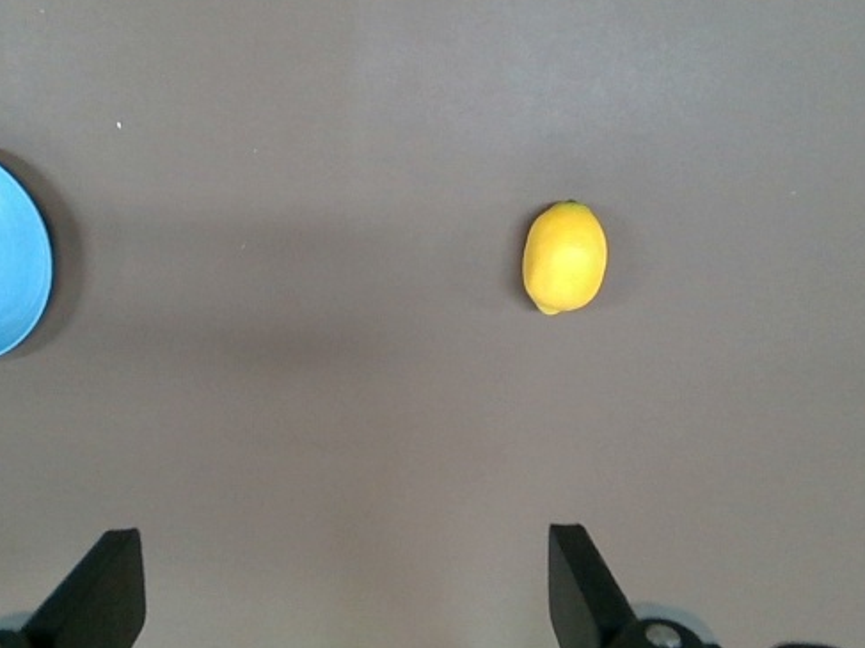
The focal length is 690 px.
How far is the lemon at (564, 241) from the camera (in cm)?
54.3
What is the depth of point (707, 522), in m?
0.62
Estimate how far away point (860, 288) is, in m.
0.57
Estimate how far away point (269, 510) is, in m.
0.65
